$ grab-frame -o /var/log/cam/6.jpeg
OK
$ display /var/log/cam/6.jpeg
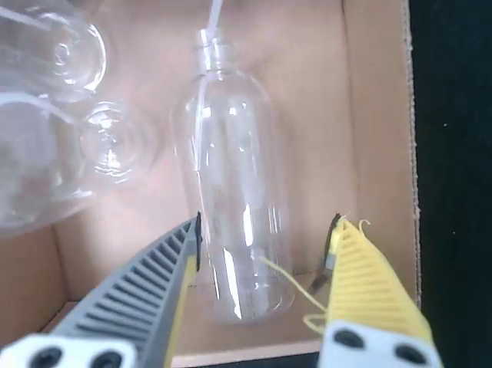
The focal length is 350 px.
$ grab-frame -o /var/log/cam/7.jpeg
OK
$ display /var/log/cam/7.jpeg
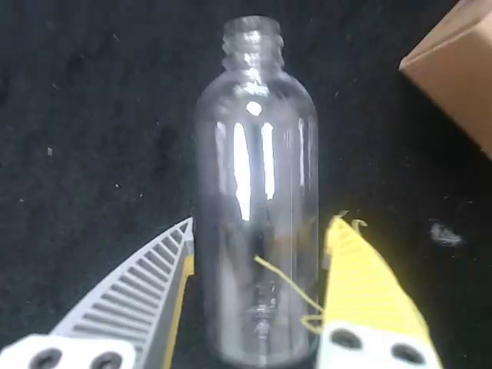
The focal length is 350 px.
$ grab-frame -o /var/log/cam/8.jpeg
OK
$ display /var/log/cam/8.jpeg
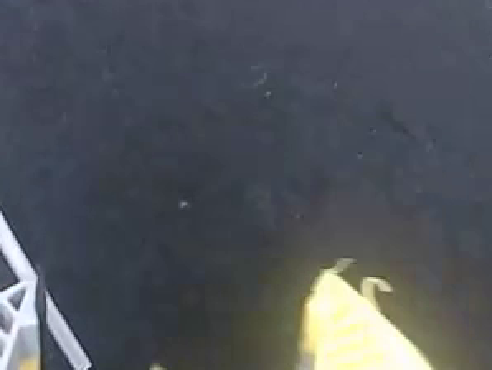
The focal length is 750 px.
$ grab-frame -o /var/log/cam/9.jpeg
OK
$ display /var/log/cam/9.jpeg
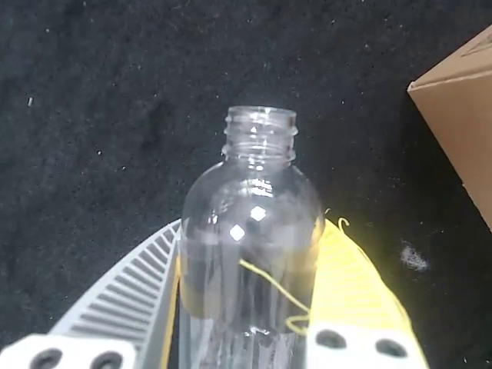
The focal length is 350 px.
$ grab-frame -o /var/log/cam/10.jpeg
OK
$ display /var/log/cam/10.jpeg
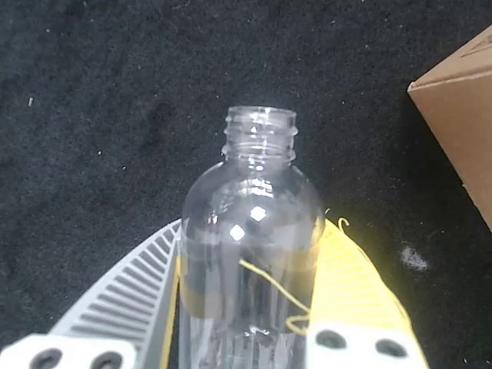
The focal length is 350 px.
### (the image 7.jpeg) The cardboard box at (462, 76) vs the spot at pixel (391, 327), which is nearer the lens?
spot at pixel (391, 327)

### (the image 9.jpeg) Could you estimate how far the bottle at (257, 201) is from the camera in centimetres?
9.9

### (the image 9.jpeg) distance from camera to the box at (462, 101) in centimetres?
11.5

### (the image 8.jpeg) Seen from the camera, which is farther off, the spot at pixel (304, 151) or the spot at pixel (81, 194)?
spot at pixel (304, 151)

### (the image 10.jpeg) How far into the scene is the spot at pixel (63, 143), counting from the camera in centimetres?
14.5

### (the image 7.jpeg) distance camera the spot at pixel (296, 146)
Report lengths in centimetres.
11.3

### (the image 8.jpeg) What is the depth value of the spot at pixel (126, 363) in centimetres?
17.5

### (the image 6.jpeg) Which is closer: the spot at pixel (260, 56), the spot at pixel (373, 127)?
spot at pixel (373, 127)

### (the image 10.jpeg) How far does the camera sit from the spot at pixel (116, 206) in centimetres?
14.8

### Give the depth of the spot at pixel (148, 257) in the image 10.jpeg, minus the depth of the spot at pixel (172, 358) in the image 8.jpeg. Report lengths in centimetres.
-7.5

